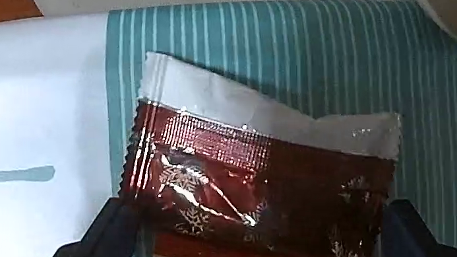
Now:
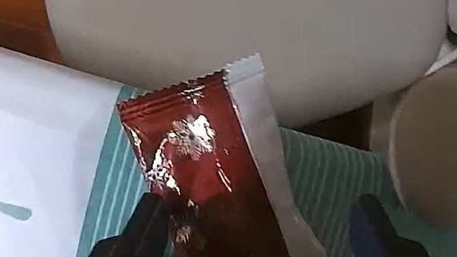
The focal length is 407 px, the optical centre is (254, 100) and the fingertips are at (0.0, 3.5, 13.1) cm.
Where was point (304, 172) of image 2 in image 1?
[329, 36]
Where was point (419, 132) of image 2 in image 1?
out of view
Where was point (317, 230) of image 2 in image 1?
[365, 92]
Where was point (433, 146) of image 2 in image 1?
out of view
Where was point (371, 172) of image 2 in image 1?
[401, 17]
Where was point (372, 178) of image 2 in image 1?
[405, 24]
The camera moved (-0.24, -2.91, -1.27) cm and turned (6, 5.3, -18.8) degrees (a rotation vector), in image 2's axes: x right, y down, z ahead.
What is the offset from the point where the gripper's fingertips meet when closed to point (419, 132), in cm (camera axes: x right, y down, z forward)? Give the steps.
Match in image 1: out of view, so can't triangulate
Estimated depth: about 14.0 cm
Right of the camera: about 6.0 cm
Down from the camera: about 1.2 cm
Offset = (right, down, depth) - fingertips = (6.0, 1.2, 14.0) - (0.0, 3.5, 13.1) = (6.0, -2.3, 0.9) cm
Between the fingers? no
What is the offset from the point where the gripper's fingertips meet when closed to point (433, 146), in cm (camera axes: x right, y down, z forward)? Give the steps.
Match in image 1: out of view, so can't triangulate
Estimated depth: about 14.1 cm
Right of the camera: about 6.7 cm
Down from the camera: about 1.7 cm
Offset = (right, down, depth) - fingertips = (6.7, 1.7, 14.1) - (0.0, 3.5, 13.1) = (6.7, -1.8, 1.0) cm
Between the fingers? no
